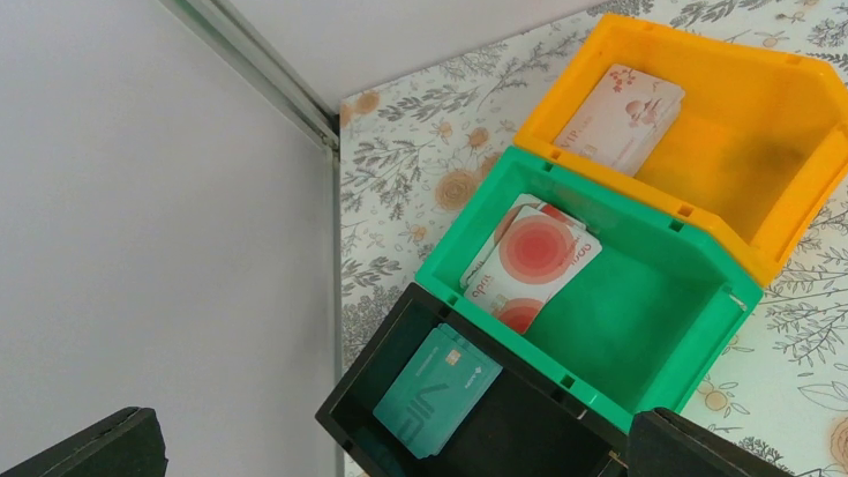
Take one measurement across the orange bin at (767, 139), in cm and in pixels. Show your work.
True size ≈ 18.2 cm
Opposite edges: (580, 51), (830, 195)
Size in the image = √((830 - 580)² + (195 - 51)²) = 289 px
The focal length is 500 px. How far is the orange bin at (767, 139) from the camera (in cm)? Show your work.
Depth = focal length × true size / size in the image = 500 × 18.2 / 289 = 31.5 cm
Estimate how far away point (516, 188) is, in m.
0.38
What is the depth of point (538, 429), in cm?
36.0
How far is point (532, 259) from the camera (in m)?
0.36
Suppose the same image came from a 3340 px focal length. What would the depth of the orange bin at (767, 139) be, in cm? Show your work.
Depth = focal length × true size / size in the image = 3340 × 18.2 / 289 = 210.3 cm
